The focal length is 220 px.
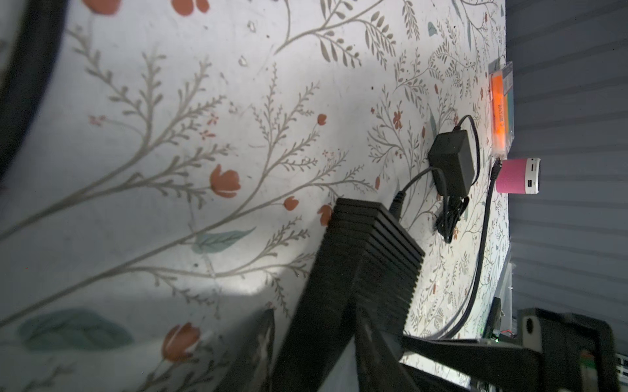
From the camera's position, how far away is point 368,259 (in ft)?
0.328

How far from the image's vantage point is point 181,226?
7.3 cm

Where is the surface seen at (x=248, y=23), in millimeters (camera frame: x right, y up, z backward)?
(-25, 63, -86)

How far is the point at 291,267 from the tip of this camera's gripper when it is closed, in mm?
24

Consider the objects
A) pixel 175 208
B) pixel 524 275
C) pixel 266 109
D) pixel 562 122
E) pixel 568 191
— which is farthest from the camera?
pixel 524 275

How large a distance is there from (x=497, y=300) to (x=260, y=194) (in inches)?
23.50

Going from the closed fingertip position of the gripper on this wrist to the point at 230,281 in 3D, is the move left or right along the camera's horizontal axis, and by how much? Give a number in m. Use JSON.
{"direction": "left", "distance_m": 0.032}

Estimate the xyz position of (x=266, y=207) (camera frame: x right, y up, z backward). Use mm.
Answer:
(-21, -5, -95)

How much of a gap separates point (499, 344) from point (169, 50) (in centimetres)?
19.9

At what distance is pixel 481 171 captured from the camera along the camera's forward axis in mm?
349

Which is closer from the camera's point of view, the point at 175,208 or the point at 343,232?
the point at 175,208

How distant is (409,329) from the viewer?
0.643 ft

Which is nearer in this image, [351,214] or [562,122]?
[351,214]

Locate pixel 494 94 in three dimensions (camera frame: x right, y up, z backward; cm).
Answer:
(29.6, 15.5, -36.0)

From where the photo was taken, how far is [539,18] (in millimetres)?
421

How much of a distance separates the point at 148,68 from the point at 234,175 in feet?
0.128

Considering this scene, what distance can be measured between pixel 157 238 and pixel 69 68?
0.047 meters

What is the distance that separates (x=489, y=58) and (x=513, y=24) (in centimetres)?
19.7

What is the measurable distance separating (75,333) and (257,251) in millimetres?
54

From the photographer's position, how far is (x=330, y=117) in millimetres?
119

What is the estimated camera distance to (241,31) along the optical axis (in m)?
0.084

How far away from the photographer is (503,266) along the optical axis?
1.724 ft

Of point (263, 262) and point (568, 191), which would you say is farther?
point (568, 191)

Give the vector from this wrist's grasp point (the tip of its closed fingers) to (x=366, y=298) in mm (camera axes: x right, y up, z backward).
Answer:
(24, 8, -6)

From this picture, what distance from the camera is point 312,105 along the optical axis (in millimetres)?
110

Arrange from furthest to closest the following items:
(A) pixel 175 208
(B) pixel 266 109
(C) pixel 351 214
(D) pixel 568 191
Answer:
(D) pixel 568 191, (C) pixel 351 214, (B) pixel 266 109, (A) pixel 175 208

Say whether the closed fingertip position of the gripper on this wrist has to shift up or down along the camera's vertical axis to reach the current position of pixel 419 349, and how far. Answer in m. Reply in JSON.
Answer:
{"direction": "down", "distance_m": 0.040}
